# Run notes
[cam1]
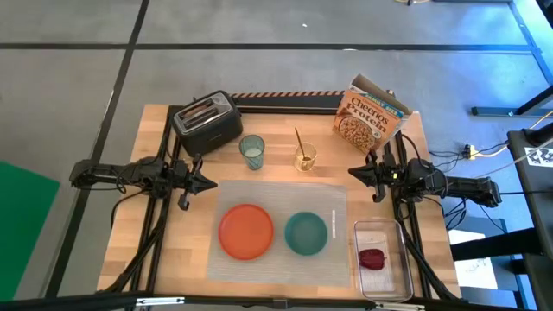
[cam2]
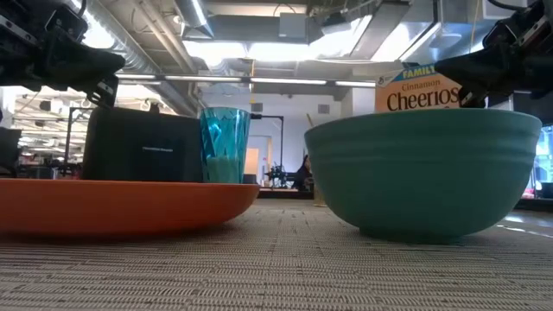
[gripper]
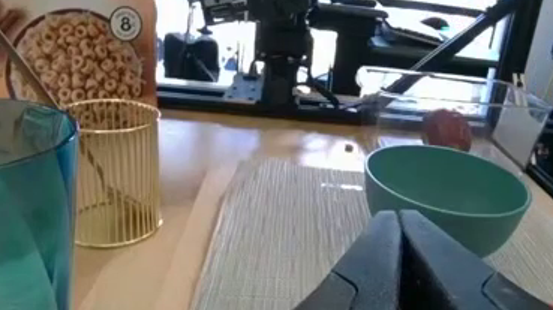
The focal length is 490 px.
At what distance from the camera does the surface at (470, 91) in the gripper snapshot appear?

773 millimetres

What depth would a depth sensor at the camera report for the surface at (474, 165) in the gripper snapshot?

484 millimetres

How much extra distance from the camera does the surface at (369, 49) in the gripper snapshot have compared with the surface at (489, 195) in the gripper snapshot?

663 millimetres

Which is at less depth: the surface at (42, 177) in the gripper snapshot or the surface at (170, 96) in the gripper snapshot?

the surface at (42, 177) in the gripper snapshot

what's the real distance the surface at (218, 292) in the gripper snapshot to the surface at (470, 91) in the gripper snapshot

579 millimetres

